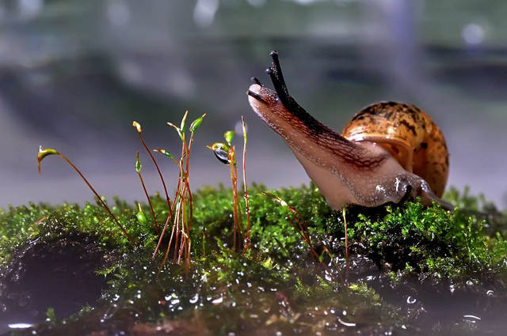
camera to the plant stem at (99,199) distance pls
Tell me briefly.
I'd say 3.4 inches.
